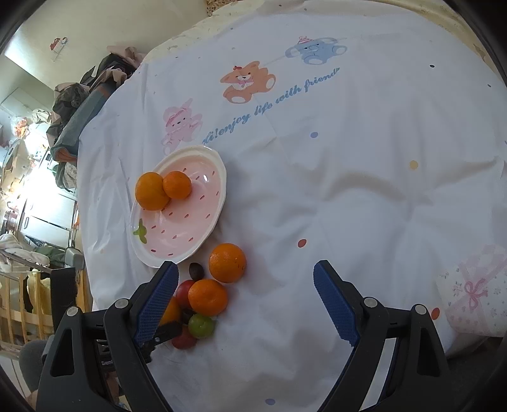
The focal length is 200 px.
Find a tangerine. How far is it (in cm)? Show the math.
Location: (227, 260)
Edge pixels: (209, 257), (245, 269)
Span in pixels = √((245 - 209)² + (269 - 257)²) = 38 px
Physical span ≈ 3.9 cm
Distance from the camera = focal length · physical span / span in pixels = 200 · 3.9 / 38 = 20.5 cm
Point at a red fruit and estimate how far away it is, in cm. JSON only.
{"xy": [182, 292], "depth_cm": 21.4}
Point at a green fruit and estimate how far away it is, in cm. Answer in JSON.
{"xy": [201, 326], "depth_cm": 18.3}
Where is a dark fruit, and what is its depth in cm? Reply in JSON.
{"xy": [196, 271], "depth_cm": 22.9}
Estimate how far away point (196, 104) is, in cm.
36.5
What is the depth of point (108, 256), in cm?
30.1
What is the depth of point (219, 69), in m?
0.377
